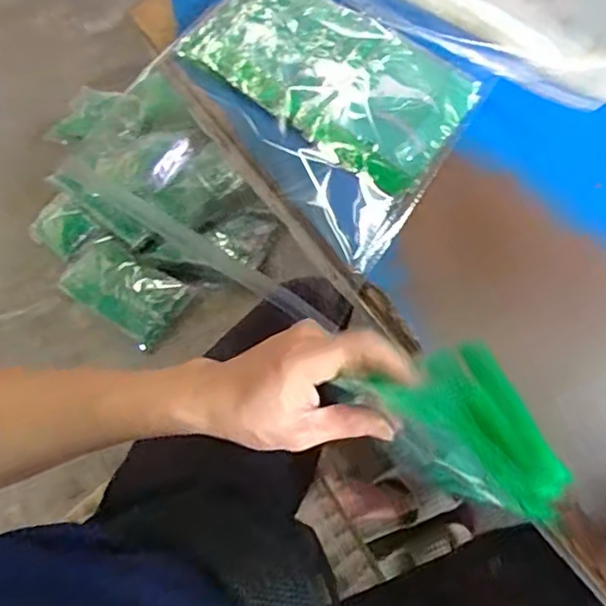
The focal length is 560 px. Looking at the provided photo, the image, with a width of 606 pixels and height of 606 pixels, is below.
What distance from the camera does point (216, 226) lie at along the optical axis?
1.276 meters

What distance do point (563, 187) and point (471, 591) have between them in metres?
0.360

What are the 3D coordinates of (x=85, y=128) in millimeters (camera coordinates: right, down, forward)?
(-512, -427, 1373)

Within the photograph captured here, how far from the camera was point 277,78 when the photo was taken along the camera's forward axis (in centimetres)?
52.9

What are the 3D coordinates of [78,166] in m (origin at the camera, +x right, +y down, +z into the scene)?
(-0.502, -0.322, 1.324)

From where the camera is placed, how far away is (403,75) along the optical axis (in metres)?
0.502

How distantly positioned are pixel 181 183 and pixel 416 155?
2.705 ft

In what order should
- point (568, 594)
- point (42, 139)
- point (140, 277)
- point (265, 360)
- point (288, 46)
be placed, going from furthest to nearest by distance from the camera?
point (42, 139) > point (140, 277) > point (288, 46) > point (568, 594) > point (265, 360)

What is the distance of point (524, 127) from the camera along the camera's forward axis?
0.485 m

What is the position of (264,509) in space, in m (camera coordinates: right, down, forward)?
(-0.029, 0.176, 0.545)

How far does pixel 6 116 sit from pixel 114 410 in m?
1.442

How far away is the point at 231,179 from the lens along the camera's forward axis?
1.230 metres

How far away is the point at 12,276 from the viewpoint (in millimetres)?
1397

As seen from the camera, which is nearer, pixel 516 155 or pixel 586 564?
pixel 586 564

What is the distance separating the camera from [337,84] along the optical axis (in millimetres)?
510

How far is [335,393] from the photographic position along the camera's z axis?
0.385 m

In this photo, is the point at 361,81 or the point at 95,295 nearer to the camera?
the point at 361,81

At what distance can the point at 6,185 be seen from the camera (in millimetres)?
1444

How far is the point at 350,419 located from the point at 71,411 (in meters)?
0.184

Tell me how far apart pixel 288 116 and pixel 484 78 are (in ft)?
0.638

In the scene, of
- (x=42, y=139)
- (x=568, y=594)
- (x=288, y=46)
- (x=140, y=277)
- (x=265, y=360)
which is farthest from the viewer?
(x=42, y=139)

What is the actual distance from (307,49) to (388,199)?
181 mm

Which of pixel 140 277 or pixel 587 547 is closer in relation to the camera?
pixel 587 547
